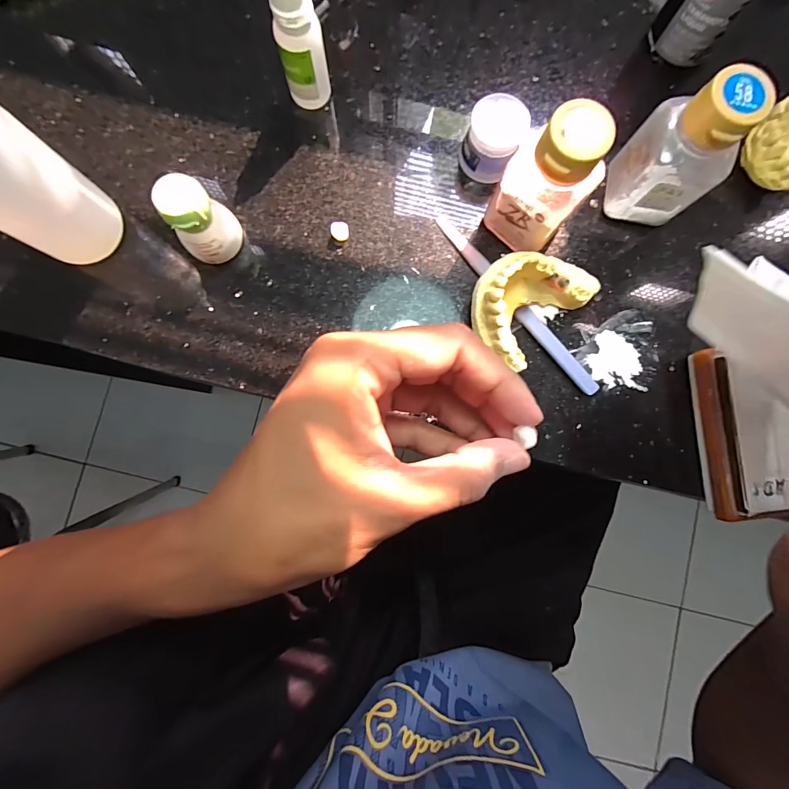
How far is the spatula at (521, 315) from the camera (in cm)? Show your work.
Edge pixels: (438, 218), (595, 394)
Actual size ≈ 14.3 cm
Size in the image = √((595 - 438)² + (394 - 218)²) = 236 px
Focal length ≈ 360 px
Depth = focal length · actual size / size in the image = 360 · 14.3 / 236 = 21.8 cm
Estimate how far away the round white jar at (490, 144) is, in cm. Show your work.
Edge pixels: (516, 97), (467, 177)
Actual size ≈ 5.6 cm
Size in the image = √((516 - 467)² + (177 - 97)²) = 94 px
Depth = focal length · actual size / size in the image = 360 · 5.6 / 94 = 21.4 cm
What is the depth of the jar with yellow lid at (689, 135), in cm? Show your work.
Edge pixels: (764, 70), (614, 220)
Actual size ≈ 11.3 cm
Size in the image = √((764 - 614)² + (220 - 70)²) = 212 px
Depth = focal length · actual size / size in the image = 360 · 11.3 / 212 = 19.2 cm
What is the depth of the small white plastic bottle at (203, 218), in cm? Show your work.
Edge pixels: (157, 179), (235, 257)
Actual size ≈ 6.1 cm
Size in the image = √((235 - 157)² + (257 - 179)²) = 110 px
Depth = focal length · actual size / size in the image = 360 · 6.1 / 110 = 20.0 cm
